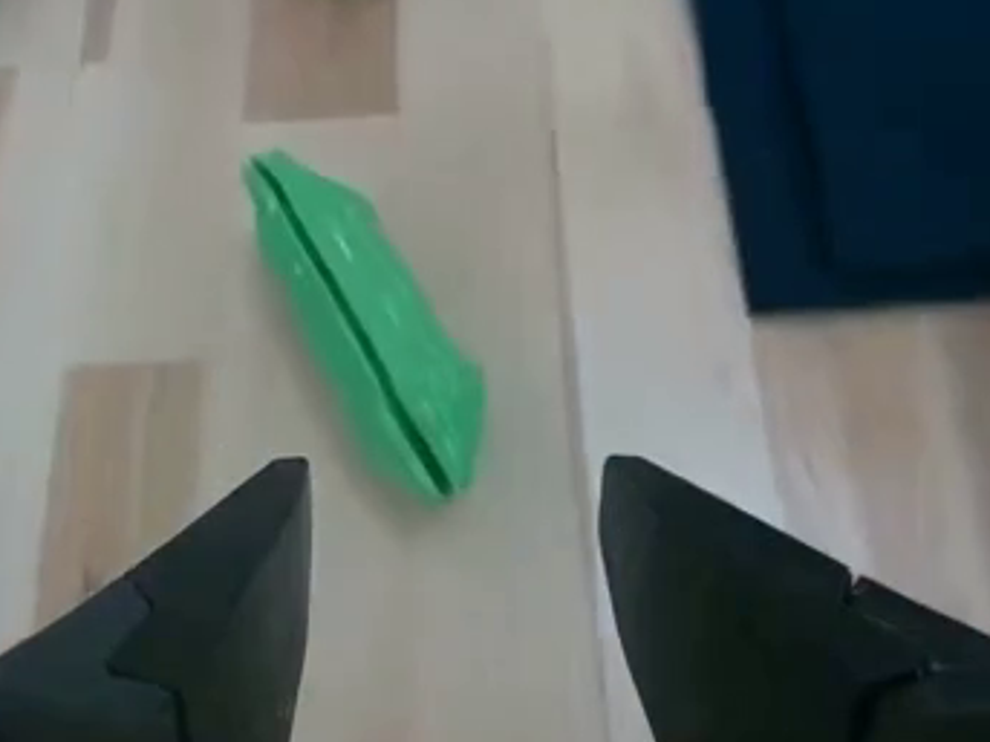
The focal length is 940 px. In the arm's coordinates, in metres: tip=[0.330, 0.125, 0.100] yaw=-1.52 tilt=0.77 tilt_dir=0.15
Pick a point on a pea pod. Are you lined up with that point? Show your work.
Pea pod: pixel (368, 327)
Where the gripper would land, going straight down: (462, 614)
Offset right in the picture ≈ -0.020 m
Offset up in the picture ≈ 0.061 m
Picture right, in the arm's axes = (cos(yaw), sin(yaw)) = (cos(-1.52), sin(-1.52)) = (0.051, -0.999)
Picture up, in the arm's axes = (-sin(yaw), cos(yaw)) = (0.999, 0.051)
Move = offset right × picture right + offset up × picture up = -0.020 × (0.051, -0.999) + 0.061 × (0.999, 0.051) = (0.060, 0.023) m
New position = tip + move = (0.330, 0.125) + (0.060, 0.023) = (0.390, 0.148) m
Distance to move = √(0.060² + 0.023²) = 0.064 m
Lined up (within 0.02 m)? 0.064 ≥ 0.02, so no
